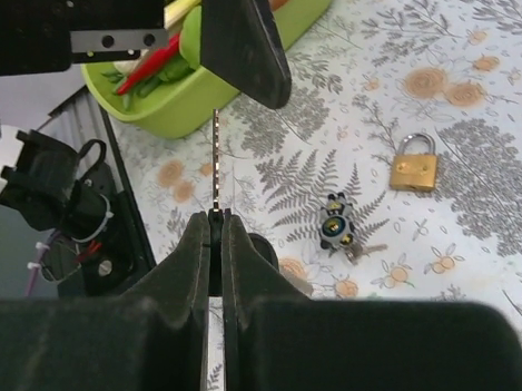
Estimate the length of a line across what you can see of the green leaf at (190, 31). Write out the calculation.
Physical size ≈ 6.4 cm
Endpoints: (189, 66), (191, 11)
Size in the image = sqrt((191 - 189)^2 + (66 - 11)^2) = 55 px
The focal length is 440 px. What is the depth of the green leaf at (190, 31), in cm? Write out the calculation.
Distance from the camera = focal length * physical size / size in the image = 440 * 6.4 / 55 = 51.2 cm
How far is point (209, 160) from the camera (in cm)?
52.4
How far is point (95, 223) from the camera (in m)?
0.521
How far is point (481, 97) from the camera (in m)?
0.393
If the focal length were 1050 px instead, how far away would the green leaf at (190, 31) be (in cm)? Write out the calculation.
Distance from the camera = focal length * physical size / size in the image = 1050 * 6.4 / 55 = 122.2 cm
